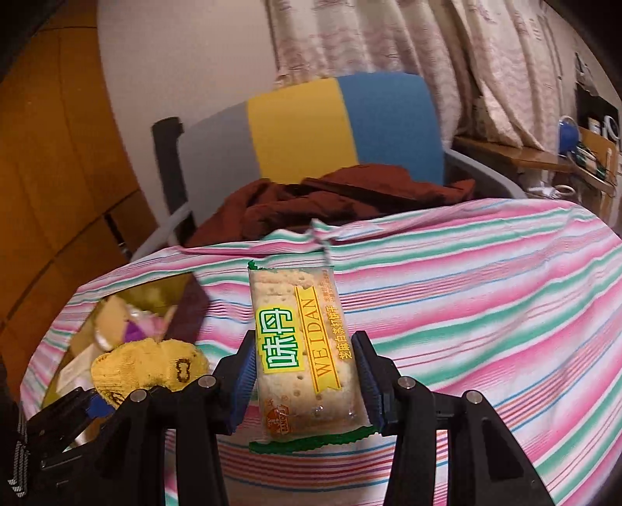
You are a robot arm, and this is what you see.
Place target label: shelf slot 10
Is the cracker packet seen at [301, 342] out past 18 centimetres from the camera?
No.
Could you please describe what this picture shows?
A black two-fingered gripper is positioned around a clear packet of crackers on a striped cloth, with a box of assorted items to the left and a chair with a dark reddish-brown cloth behind.
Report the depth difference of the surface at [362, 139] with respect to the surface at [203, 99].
-12.2 centimetres.
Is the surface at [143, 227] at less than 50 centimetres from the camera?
No.
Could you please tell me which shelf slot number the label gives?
Slot 10
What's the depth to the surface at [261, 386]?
9.3 centimetres.
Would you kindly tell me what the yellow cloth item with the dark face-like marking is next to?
It is next to the open box of assorted items on the left.
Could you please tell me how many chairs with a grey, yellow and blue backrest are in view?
There is one such chair.
